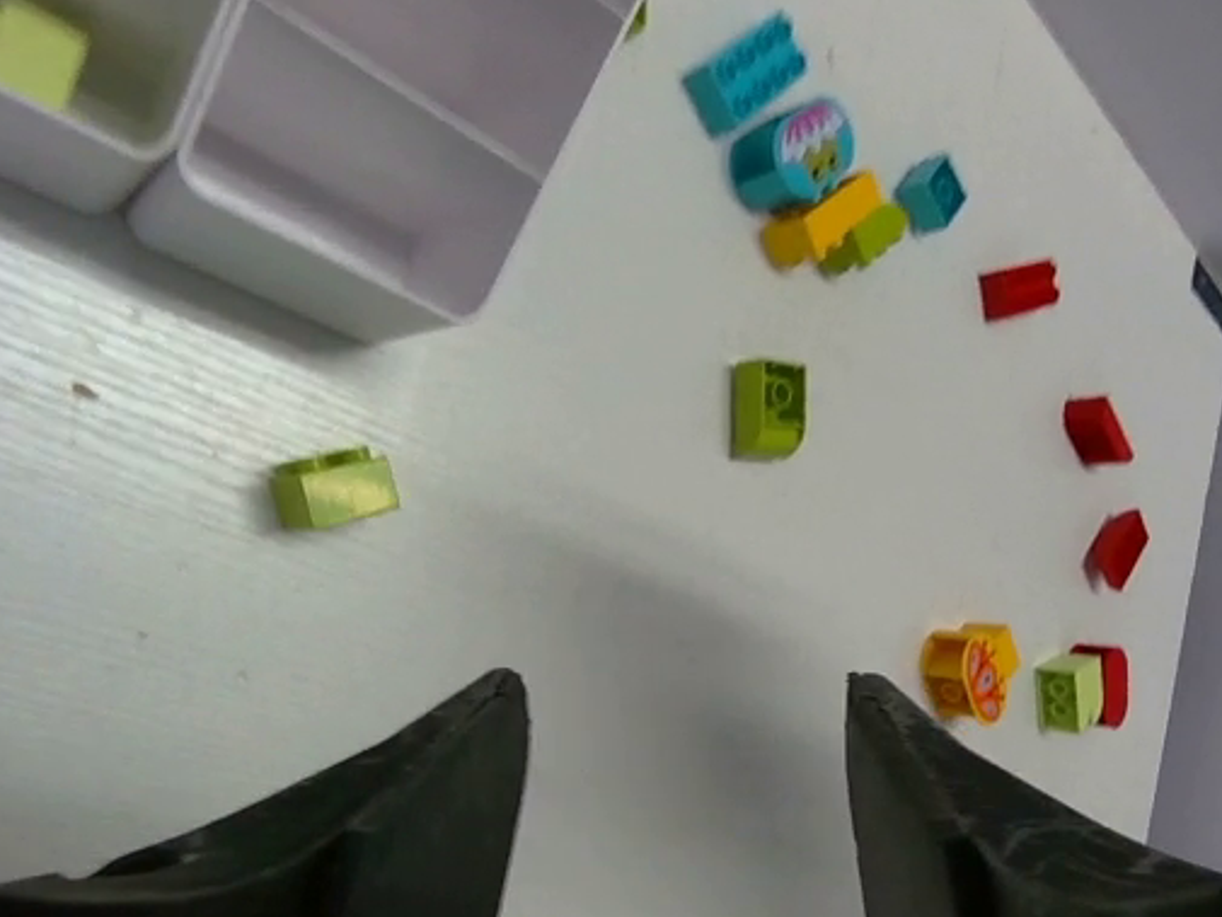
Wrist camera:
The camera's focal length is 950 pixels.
[request] I'm curious, is the square green brick at (1065, 678) wider than 10 centimeters? (yes/no)
[reply] no
[request] i need to know: does the square green brick at (1065, 678) go farther from the camera or closer to the camera when it's moved to the white tray at (373, 141)?
[reply] closer
[request] Taking the white tray at (373, 141) as the starting point, is the square green brick at (1065, 678) up or down in the frame?
[reply] down
[request] From the viewpoint of the camera, is the white tray at (373, 141) to the right or left of the square green brick at (1065, 678)?
[reply] left
